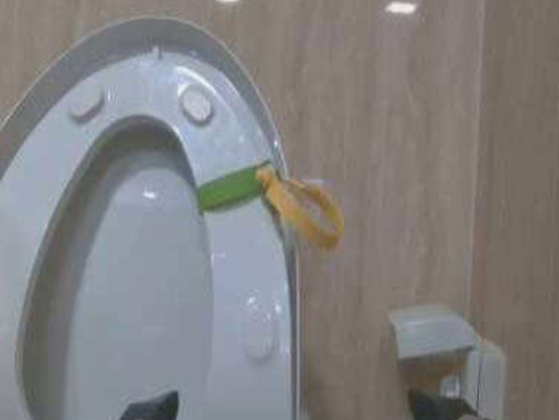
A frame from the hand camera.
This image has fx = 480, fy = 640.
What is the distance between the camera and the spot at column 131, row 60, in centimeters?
59.1 cm or so.
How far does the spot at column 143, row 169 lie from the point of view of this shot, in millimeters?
It's about 571 mm away.
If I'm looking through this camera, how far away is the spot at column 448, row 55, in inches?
32.1 in or so.
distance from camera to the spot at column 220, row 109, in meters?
It's roughly 0.553 m from the lens.
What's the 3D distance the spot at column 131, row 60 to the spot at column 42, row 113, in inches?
Estimated: 4.6 in.
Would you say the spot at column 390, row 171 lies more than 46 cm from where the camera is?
yes
